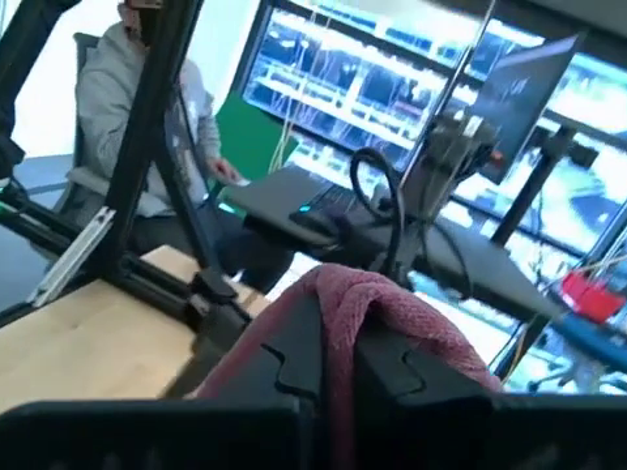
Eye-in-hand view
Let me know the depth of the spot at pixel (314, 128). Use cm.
Depth: 345.6 cm.
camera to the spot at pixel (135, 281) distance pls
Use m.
The depth is 0.607 m.
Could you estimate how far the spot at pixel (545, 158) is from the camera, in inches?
Roughly 50.1 in from the viewpoint.
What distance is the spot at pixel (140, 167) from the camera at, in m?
Roughly 0.541 m from the viewpoint.
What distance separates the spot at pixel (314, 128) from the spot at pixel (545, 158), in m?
Just about 2.373 m.
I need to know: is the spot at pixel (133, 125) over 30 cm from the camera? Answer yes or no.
Yes
